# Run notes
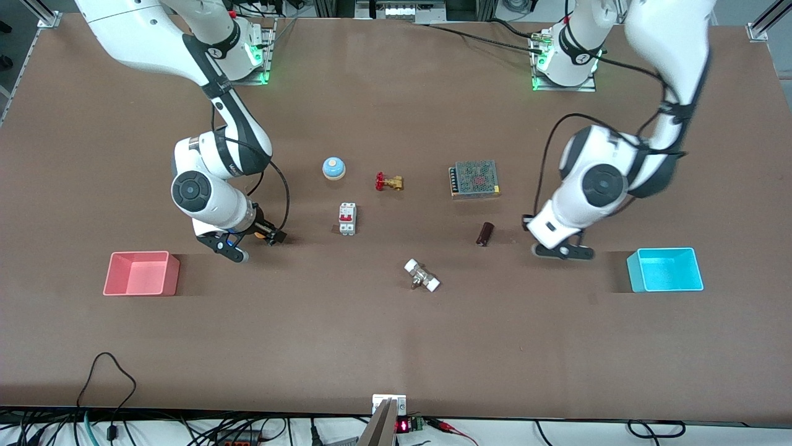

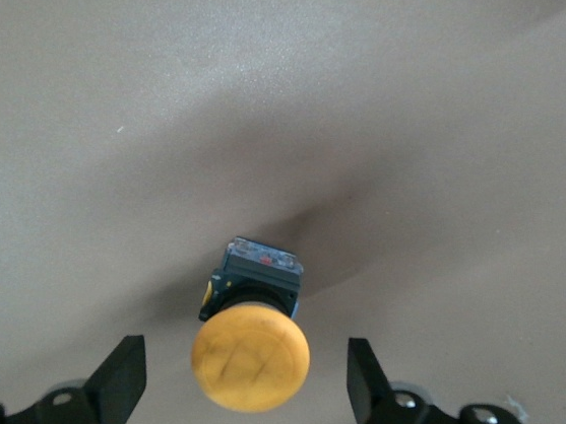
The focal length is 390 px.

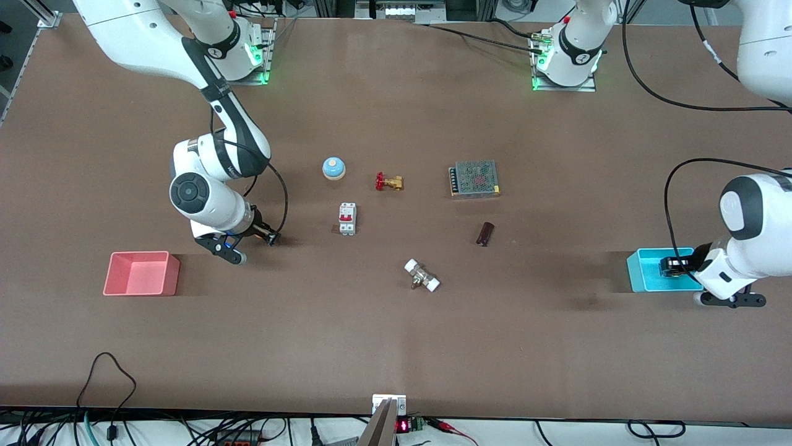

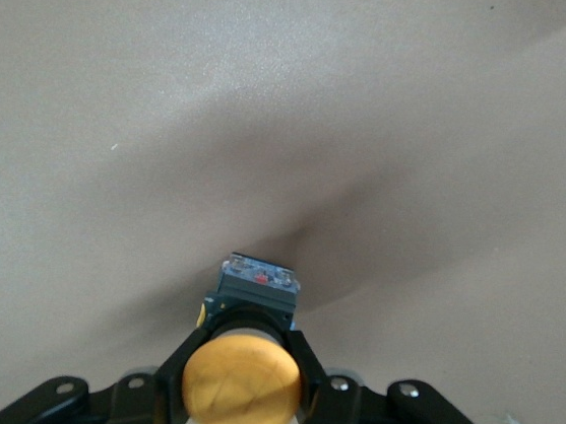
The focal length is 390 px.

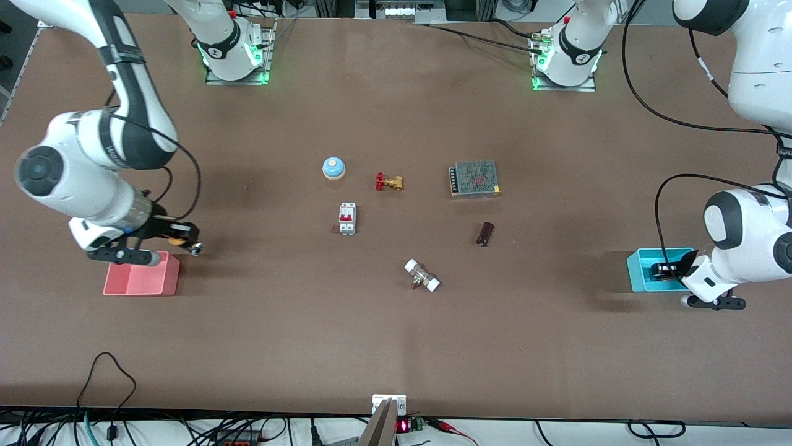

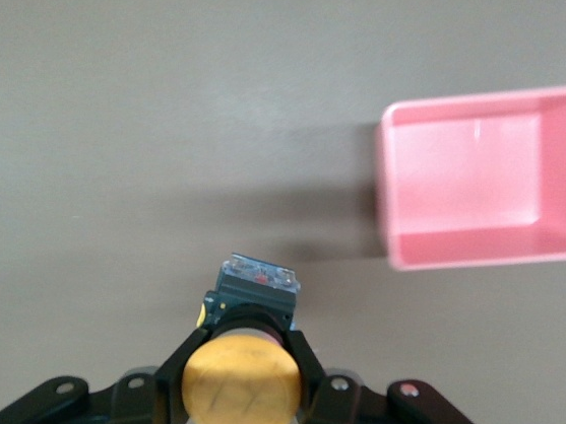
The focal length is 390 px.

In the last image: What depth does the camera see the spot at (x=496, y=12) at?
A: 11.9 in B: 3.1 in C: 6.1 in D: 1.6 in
A
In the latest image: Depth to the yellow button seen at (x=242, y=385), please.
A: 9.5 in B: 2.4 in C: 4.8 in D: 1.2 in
C
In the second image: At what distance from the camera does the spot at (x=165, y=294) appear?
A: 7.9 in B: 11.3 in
A
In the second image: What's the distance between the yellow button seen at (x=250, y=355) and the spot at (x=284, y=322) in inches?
0.6 in
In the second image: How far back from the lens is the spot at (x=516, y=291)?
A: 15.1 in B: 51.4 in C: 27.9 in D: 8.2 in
D
